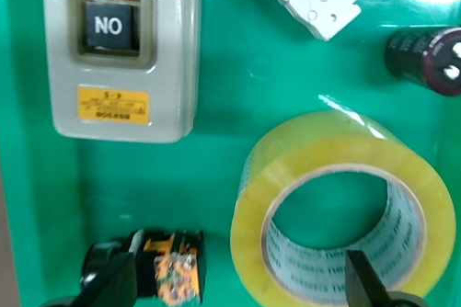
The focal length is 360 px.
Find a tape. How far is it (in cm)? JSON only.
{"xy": [294, 280], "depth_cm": 19.5}
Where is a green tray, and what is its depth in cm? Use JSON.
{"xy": [75, 193], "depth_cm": 21.0}
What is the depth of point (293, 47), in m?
0.20
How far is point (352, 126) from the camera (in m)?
0.18
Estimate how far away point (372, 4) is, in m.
0.19
